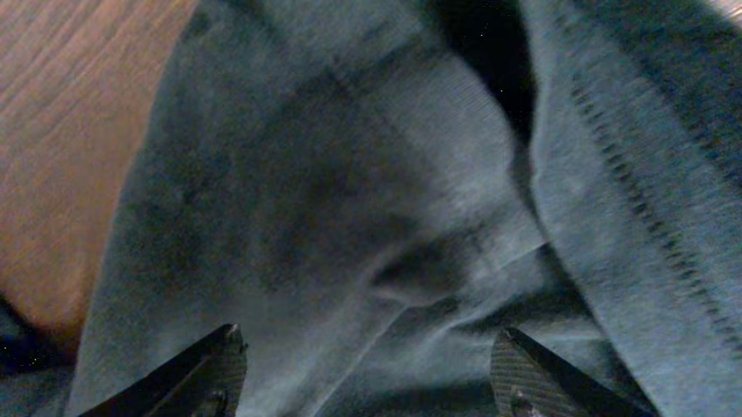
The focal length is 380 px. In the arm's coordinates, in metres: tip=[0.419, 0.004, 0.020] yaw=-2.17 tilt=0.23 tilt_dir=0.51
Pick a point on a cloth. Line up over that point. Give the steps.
Cloth: pixel (436, 172)
Going straight down, the gripper lands at: (385, 290)
Gap right in the image ≈ 0.013 m
Gap up in the image ≈ 0.039 m
Image right, in the arm's axes = (cos(yaw), sin(yaw)) = (cos(-2.17), sin(-2.17)) = (-0.564, -0.826)
Image up, in the arm's axes = (-sin(yaw), cos(yaw)) = (0.826, -0.564)
Move = gap right · image right + gap up · image up = 0.013 · (-0.564, -0.826) + 0.039 · (0.826, -0.564) = (0.025, -0.033) m
New position = tip + move = (0.419, 0.004) + (0.025, -0.033) = (0.444, -0.029) m
Length of the move = √(0.025² + (-0.033)²) = 0.041 m
Lined up before moving (within 0.02 m)? 0.041 ≥ 0.02, so no
